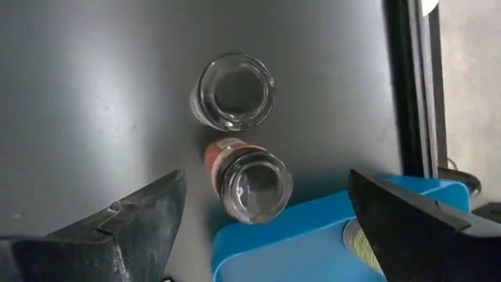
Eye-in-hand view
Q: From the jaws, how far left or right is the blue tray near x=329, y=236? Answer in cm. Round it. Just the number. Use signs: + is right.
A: 8
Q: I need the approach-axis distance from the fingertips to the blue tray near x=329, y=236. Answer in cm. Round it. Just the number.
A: 13
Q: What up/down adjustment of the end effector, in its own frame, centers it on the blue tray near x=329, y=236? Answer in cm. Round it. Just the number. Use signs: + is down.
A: 14
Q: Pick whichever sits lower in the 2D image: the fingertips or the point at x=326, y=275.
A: the point at x=326, y=275
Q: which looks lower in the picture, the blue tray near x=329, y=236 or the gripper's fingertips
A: the blue tray near x=329, y=236
